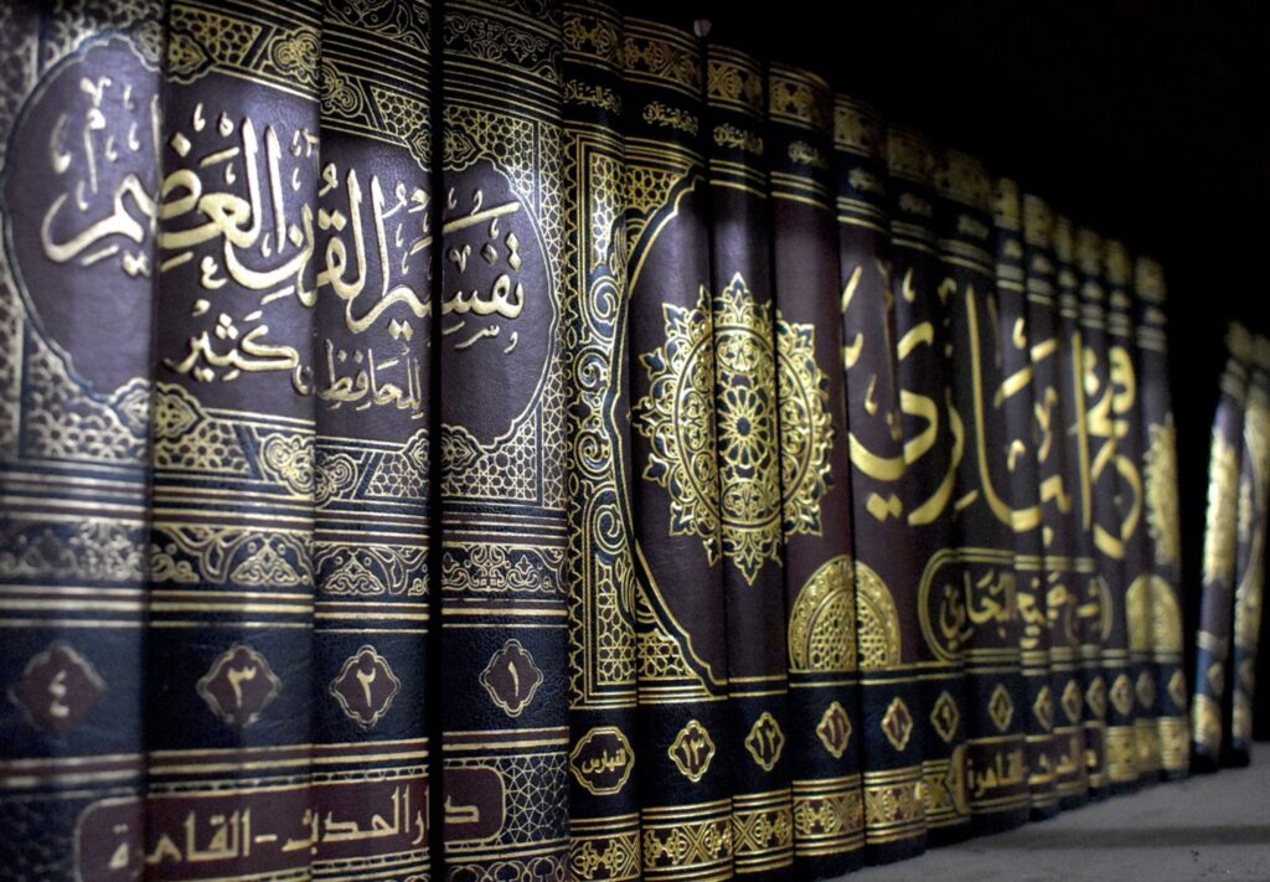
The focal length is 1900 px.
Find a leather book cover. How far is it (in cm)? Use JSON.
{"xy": [878, 495], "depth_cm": 61.3}
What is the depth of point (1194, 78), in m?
0.667
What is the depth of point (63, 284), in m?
0.437
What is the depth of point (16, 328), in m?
0.430
